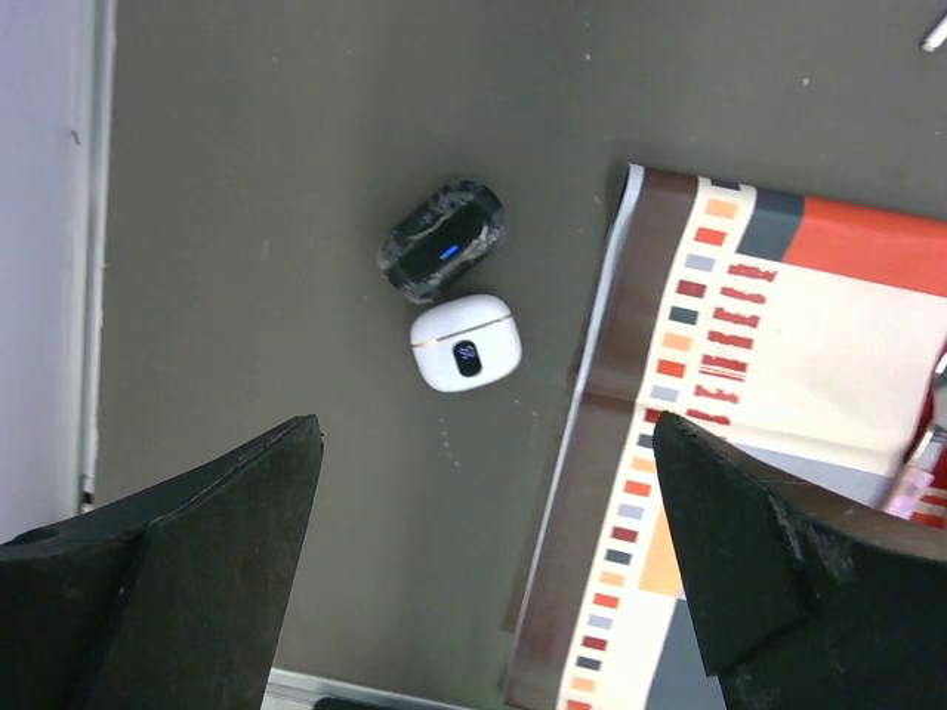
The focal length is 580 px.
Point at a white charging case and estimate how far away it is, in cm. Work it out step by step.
Location: (465, 340)
Endpoints: (416, 360), (515, 327)
Size in pixels = sqrt((515 - 416)^2 + (360 - 327)^2) = 104 px
Real size ≈ 5.3 cm
Depth = focal length * real size / size in pixels = 580 * 5.3 / 104 = 29.6 cm
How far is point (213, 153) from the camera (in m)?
0.30
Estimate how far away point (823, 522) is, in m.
0.08
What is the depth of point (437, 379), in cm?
29.4
